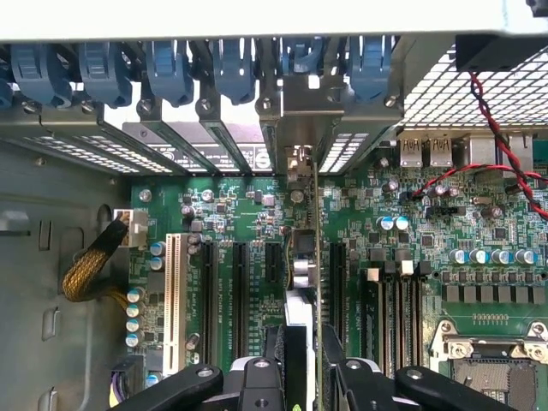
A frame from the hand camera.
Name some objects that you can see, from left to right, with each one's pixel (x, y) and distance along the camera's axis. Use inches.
blue plastic latch: [38, 73], 4.0 in
black yellow cable bundle: [80, 283], 6.1 in
blue plastic latch: [104, 73], 4.0 in
blue silver capacitor: [157, 249], 8.5 in
blue plastic latch: [168, 65], 3.9 in
white PCI slot: [174, 357], 8.0 in
black expansion slot: [209, 273], 8.6 in
blue plastic latch: [235, 77], 4.0 in
black expansion slot: [241, 259], 8.5 in
black expansion slot: [273, 254], 8.4 in
blue plastic latch: [299, 56], 4.1 in
black expansion slot: [337, 251], 8.3 in
blue plastic latch: [369, 61], 3.8 in
green motherboard: [394, 268], 7.7 in
black expansion slot: [415, 294], 8.3 in

